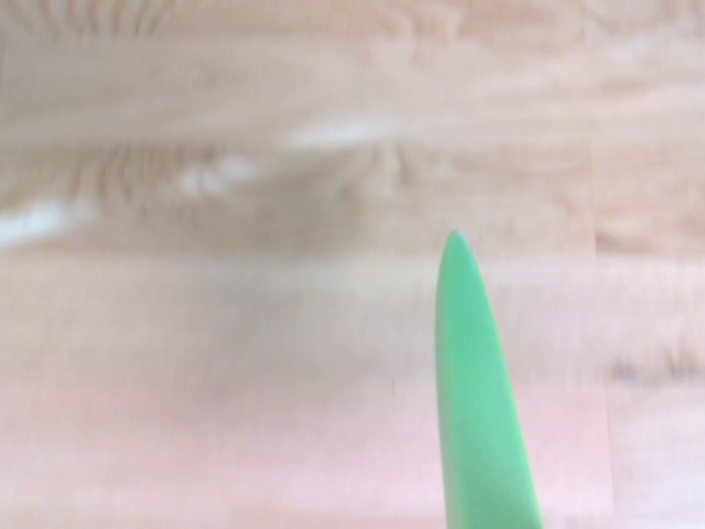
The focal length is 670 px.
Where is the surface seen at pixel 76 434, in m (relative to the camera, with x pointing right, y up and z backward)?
(-0.110, -0.070, -0.267)

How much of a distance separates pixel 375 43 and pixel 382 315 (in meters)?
0.122

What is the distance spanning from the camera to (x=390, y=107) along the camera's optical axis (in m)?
0.293

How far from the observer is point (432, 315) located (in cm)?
27.7

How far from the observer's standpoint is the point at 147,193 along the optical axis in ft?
0.937

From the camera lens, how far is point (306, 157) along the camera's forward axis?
28.9cm

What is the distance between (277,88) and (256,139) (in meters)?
0.025

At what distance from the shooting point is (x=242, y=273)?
0.279 meters

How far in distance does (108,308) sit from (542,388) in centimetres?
18.0

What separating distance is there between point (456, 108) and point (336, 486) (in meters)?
0.167

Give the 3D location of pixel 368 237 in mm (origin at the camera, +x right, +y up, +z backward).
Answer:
(6, 9, -282)

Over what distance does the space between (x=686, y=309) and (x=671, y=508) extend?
8.0 centimetres

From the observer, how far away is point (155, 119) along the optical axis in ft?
0.958

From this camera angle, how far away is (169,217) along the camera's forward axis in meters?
0.284

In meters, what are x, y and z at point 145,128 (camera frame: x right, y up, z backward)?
(-0.090, 0.056, -0.291)

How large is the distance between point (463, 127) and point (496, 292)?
74 millimetres

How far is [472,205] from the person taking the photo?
0.937 ft

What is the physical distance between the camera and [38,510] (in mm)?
261
